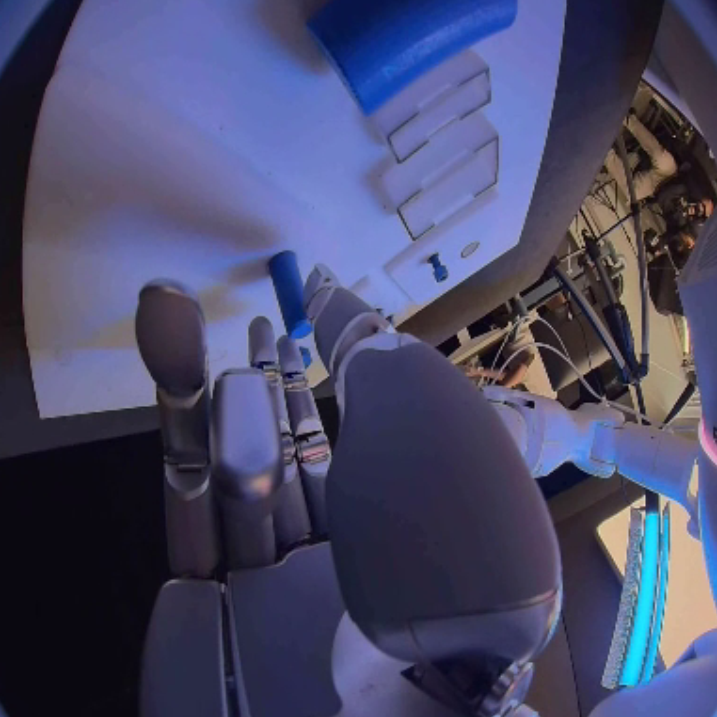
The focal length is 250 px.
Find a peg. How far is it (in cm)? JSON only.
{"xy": [288, 290], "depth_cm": 12.6}
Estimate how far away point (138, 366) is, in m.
0.16
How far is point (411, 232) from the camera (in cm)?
15.0
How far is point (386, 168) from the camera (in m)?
0.12
